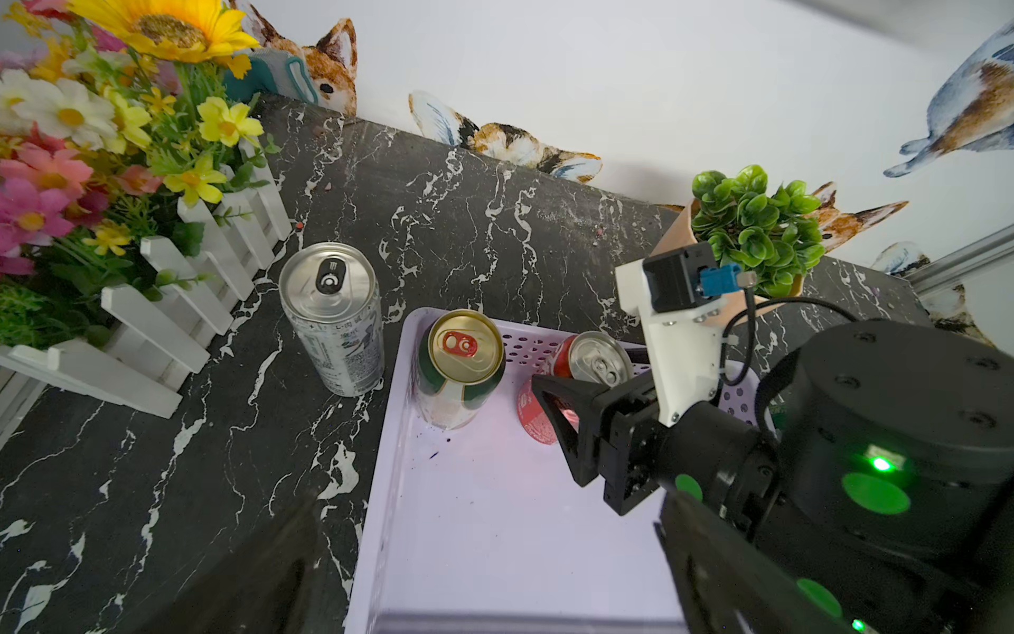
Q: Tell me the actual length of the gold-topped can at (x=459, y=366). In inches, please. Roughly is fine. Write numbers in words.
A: Four inches.
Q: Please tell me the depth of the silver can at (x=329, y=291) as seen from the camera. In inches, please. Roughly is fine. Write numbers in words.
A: Eight inches.
